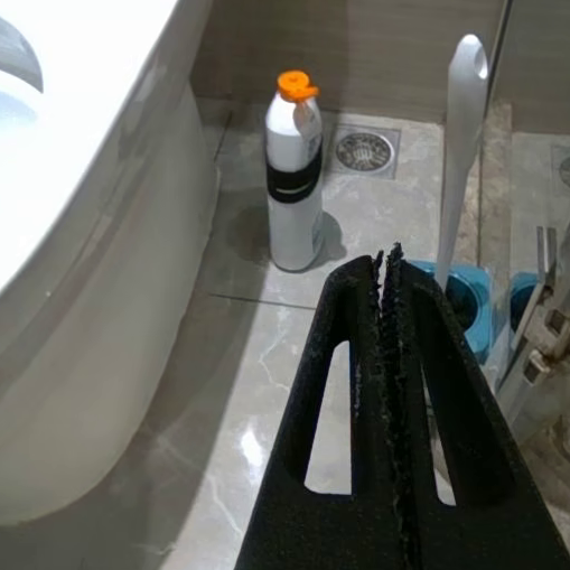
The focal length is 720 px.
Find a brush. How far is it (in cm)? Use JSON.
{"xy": [463, 137], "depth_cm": 51.0}
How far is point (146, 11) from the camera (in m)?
0.556
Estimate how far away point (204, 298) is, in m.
0.899
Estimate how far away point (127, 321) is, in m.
0.738
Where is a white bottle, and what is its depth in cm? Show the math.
Location: (296, 176)
Edges: (265, 170), (321, 170)
Span in pixels = 321 − 265 = 56 px
True span ≈ 6.2 cm
Depth = focal length × true span ÷ span in pixels = 720 × 6.2 ÷ 56 = 79.7 cm
